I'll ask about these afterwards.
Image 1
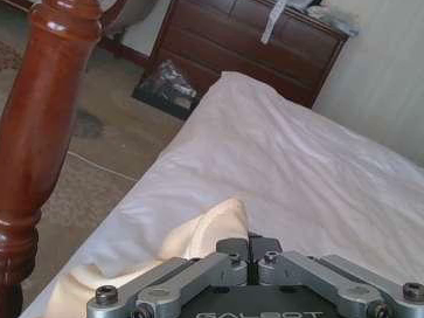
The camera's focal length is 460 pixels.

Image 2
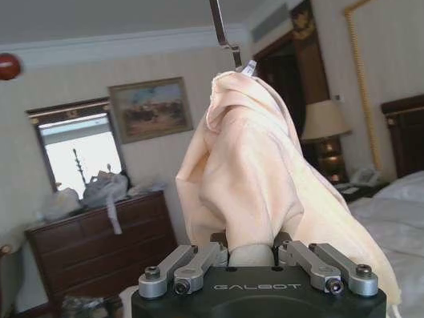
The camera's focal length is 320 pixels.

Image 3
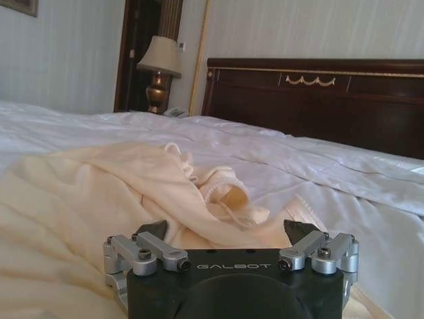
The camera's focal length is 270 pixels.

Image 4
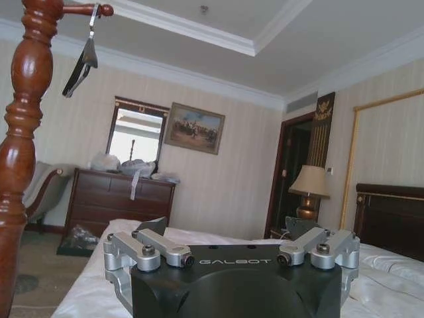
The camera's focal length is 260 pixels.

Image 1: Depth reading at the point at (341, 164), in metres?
1.24 metres from the camera.
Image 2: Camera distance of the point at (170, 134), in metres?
3.56 metres, roughly.
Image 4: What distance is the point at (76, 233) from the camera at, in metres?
2.89 metres or so.
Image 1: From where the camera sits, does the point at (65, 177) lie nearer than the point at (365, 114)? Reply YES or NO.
YES
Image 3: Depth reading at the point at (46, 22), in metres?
It's roughly 2.96 metres from the lens.
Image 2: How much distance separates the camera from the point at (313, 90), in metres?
About 3.04 metres from the camera.
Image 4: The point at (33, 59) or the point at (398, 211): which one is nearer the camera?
The point at (33, 59), it seems.
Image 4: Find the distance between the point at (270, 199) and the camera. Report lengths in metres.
That's 4.11 metres.
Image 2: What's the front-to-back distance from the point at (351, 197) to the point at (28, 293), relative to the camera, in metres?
Roughly 0.83 metres farther from the camera.
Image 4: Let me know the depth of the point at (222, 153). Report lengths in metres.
3.97 metres from the camera.
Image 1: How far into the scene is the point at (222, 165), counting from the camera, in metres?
About 0.89 metres.
